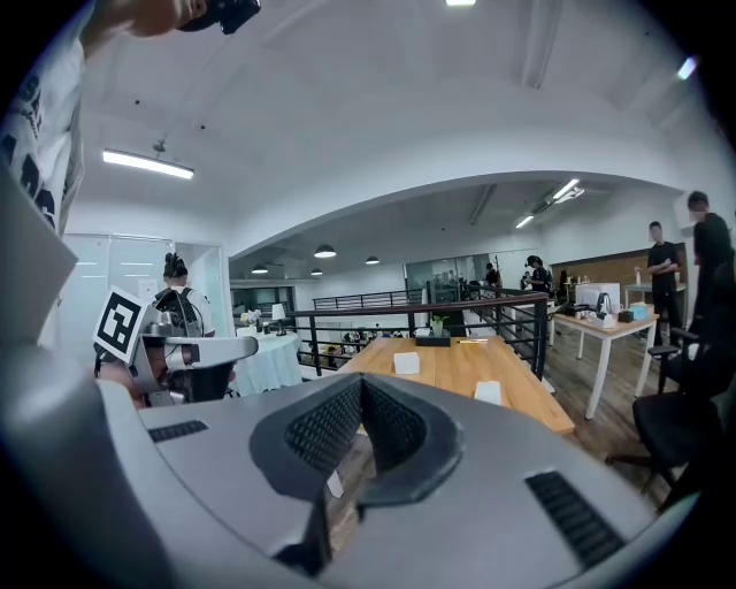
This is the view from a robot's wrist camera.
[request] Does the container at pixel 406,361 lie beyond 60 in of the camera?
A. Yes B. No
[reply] B
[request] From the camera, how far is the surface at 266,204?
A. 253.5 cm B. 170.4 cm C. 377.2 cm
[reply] A
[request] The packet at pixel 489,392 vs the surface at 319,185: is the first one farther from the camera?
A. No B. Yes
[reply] A
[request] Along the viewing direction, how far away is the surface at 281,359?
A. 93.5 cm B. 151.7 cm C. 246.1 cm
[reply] B
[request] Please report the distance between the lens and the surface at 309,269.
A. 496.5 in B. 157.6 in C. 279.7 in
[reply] C
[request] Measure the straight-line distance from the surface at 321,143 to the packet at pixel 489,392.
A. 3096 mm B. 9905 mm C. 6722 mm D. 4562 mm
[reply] A
